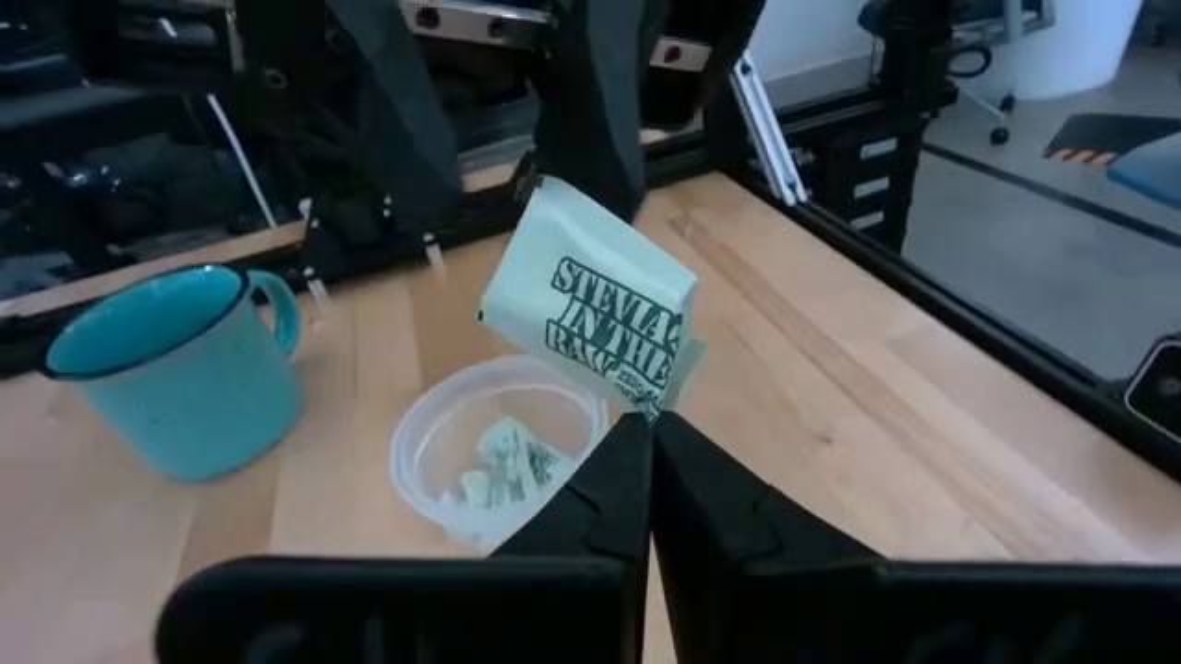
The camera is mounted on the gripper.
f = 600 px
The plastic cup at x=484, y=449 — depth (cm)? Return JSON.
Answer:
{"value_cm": 32.7}
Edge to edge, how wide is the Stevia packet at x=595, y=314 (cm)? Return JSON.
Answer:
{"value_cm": 4.3}
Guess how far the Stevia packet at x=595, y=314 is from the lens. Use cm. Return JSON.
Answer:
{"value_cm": 11.4}
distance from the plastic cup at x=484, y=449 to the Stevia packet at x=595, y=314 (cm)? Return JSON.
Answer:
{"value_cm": 23.1}
